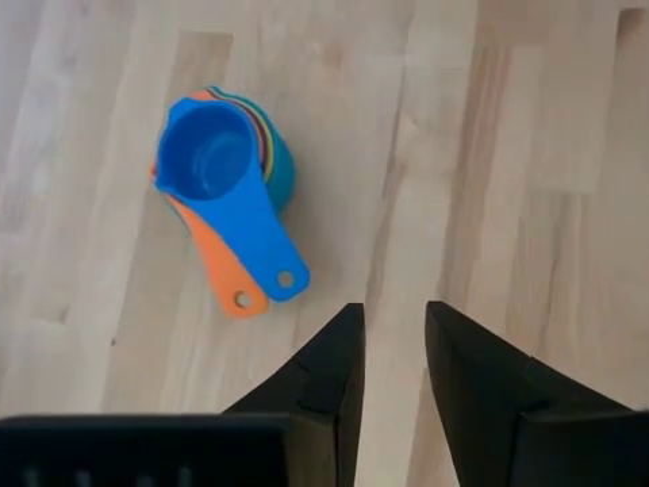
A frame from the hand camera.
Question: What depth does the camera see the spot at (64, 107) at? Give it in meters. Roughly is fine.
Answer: 0.39 m

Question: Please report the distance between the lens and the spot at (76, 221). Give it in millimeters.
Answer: 371 mm

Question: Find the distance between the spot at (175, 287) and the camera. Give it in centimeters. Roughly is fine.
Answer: 34 cm

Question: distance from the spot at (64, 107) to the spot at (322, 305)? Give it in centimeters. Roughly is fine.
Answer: 28 cm

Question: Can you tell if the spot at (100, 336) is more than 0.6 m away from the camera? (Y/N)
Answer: N

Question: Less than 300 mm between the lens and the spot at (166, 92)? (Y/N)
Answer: N

